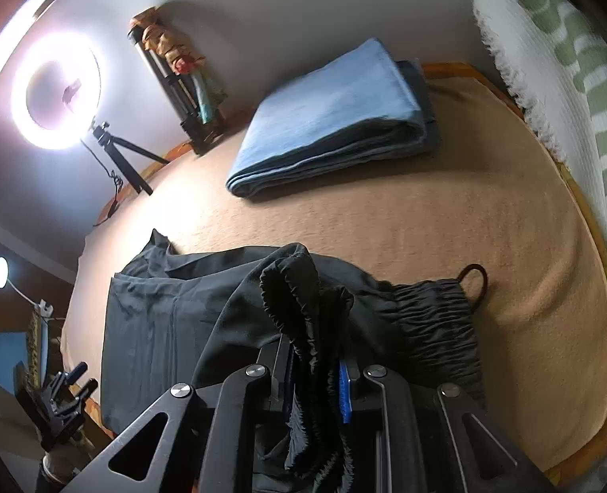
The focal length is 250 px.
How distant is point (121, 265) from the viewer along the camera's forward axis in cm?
38.5

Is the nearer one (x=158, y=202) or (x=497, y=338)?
(x=497, y=338)

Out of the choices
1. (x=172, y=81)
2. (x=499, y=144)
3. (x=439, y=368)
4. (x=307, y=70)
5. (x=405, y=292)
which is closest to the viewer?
(x=439, y=368)

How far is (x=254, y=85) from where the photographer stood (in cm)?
40.1

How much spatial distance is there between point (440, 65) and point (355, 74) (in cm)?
21.8

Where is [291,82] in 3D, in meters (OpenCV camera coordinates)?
(-0.022, -0.289, 0.362)

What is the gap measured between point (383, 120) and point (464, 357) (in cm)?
19.8

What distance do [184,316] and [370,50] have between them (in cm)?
41.7

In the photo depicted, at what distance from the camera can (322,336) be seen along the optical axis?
95mm

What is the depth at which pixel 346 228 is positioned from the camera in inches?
8.54

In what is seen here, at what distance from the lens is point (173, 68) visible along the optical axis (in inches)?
11.60

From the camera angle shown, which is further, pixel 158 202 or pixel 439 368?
pixel 158 202

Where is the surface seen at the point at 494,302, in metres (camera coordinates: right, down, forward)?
(0.140, 0.039, 0.137)

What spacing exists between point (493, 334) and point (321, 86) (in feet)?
1.173

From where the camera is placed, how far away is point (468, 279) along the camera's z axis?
0.152 metres

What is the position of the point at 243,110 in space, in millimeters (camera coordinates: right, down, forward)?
(-125, -284, 443)

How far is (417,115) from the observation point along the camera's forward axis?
7.01 inches

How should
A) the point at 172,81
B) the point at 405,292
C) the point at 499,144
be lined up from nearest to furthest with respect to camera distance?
the point at 405,292
the point at 499,144
the point at 172,81

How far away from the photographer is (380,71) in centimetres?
23.2

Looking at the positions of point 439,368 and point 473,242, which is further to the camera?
point 473,242

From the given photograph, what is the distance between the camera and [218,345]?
0.543 feet

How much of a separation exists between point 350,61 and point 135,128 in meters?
0.487

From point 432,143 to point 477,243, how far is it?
0.360 ft
